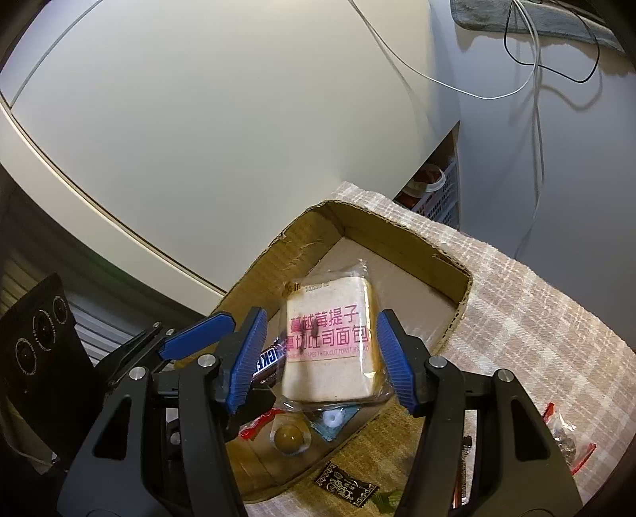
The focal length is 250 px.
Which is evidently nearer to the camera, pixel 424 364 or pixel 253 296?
pixel 424 364

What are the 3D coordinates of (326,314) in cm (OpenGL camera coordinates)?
(0.6, -4.9, -18.7)

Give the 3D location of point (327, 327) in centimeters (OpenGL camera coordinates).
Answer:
(0.7, -5.8, -18.3)

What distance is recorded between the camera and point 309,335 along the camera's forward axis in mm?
190

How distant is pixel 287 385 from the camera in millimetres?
181

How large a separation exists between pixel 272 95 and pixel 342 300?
227 mm

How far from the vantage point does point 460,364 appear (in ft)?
0.521

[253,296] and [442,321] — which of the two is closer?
[442,321]

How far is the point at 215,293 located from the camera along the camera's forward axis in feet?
0.990

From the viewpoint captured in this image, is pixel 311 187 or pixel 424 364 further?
pixel 311 187

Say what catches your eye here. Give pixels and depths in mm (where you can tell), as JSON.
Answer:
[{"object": "black patterned packet", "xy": [346, 483]}, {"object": "blue packet", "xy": [334, 420], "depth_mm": 172}, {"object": "open cardboard box", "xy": [397, 223]}, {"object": "checked tablecloth", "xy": [516, 318], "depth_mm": 151}]

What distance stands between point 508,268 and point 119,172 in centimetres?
37.9

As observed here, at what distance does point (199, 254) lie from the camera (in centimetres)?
27.0

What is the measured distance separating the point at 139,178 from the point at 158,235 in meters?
0.067

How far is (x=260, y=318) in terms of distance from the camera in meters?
0.113

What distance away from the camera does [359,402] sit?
0.157m

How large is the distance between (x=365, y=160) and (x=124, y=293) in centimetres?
48.0

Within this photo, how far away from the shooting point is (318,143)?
0.300 meters
